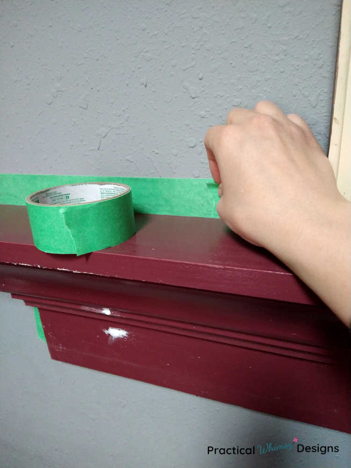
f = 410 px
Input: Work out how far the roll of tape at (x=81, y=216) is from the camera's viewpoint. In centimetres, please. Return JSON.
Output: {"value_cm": 29.6}
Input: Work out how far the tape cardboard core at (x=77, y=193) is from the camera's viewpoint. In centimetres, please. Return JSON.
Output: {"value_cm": 36.4}
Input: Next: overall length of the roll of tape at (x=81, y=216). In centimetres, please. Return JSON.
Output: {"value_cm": 7.8}
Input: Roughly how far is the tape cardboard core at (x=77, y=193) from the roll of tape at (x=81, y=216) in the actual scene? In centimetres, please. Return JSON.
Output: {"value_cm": 7.4}
